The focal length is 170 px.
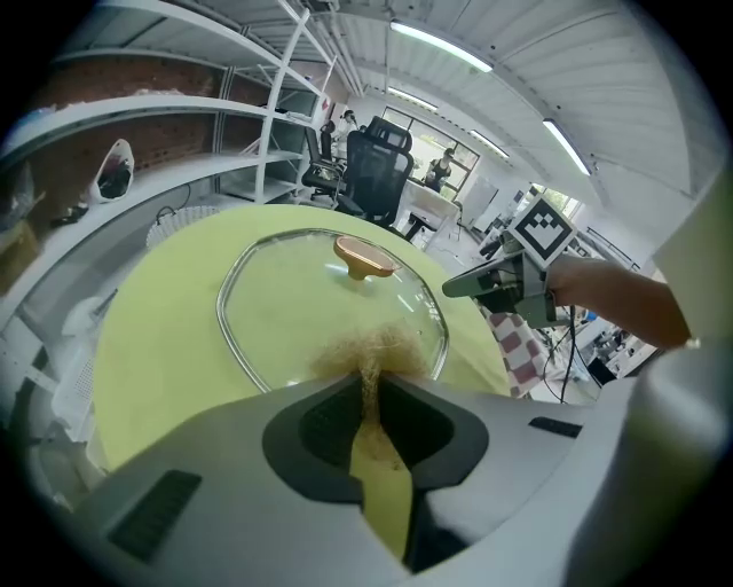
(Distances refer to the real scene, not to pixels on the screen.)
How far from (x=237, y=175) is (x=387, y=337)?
8.636ft

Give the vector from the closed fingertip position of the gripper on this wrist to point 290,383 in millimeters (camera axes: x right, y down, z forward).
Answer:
(-76, 32, 25)

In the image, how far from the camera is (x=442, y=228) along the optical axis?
5.852 ft

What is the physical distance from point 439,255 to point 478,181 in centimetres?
374.8

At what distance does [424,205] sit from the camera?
1.63 meters

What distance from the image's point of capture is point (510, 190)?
405.8 cm

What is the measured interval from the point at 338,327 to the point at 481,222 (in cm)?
634.0

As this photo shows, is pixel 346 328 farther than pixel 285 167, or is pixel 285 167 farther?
pixel 285 167

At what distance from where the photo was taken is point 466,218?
487.6cm

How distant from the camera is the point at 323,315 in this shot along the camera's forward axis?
0.20m

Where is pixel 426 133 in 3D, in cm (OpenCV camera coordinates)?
(165.7, -428.5, 370.5)

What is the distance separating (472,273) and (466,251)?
12.616ft

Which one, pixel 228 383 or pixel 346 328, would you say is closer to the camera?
pixel 228 383

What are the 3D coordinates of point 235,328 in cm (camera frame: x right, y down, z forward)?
(-12.9, 4.0, 14.4)

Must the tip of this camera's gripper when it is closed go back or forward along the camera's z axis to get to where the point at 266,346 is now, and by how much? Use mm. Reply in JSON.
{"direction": "forward", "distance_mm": 38}

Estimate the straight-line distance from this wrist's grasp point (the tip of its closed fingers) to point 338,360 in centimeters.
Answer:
2.9

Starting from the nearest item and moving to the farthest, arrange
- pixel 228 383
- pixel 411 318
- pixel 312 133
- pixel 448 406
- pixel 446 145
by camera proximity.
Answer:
pixel 448 406
pixel 228 383
pixel 411 318
pixel 312 133
pixel 446 145

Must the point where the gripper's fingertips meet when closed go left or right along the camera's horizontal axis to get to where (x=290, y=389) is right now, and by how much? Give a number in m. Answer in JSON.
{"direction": "left", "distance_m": 0.044}

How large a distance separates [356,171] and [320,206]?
1.55 metres

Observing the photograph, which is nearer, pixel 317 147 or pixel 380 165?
pixel 380 165

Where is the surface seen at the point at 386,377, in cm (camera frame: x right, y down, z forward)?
(1.2, 5.5, 9.7)

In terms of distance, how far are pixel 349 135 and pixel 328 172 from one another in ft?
3.90

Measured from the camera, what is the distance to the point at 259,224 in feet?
0.92

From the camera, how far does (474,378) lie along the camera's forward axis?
0.20 m

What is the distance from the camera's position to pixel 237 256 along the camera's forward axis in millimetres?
210

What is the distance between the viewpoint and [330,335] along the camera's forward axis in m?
0.18

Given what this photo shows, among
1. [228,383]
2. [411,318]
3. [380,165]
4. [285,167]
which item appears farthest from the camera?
[285,167]
